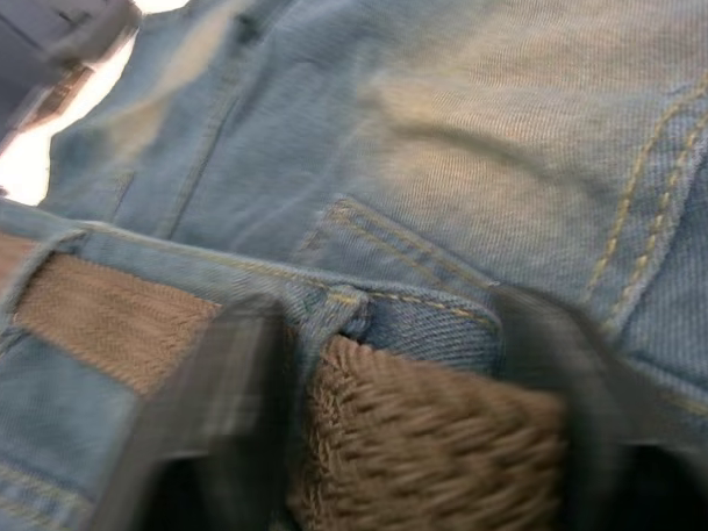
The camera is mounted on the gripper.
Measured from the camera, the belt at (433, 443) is 2.4 in away.
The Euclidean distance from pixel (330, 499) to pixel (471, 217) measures 3.0 in.
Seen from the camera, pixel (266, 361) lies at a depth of 2.7 in.
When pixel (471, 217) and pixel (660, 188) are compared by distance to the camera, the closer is pixel (660, 188).
